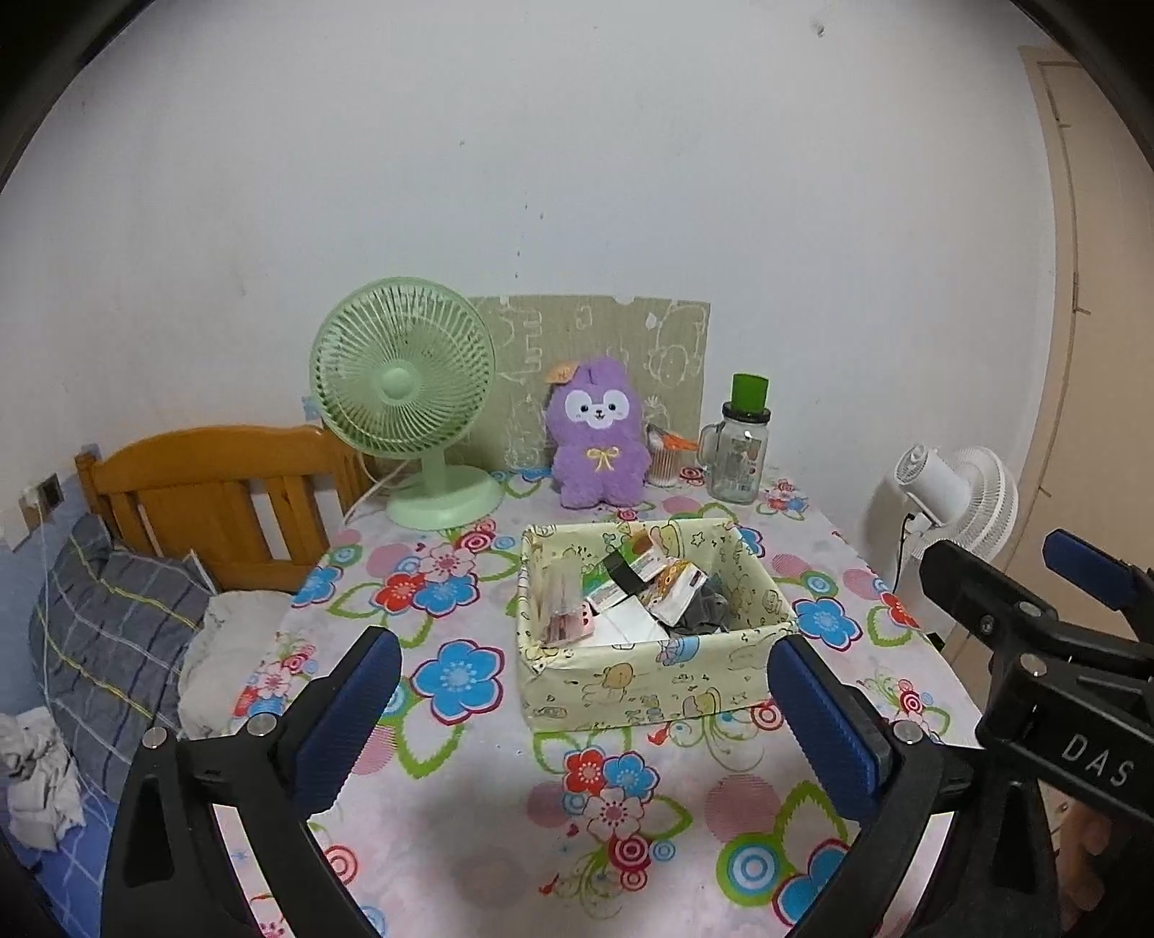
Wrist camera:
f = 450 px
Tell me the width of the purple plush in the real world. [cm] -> The purple plush: about 12.5 centimeters.
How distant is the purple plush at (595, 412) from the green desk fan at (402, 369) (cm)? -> Best guess: 27.7 centimeters.
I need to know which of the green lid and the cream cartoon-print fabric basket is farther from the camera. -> The green lid is deeper.
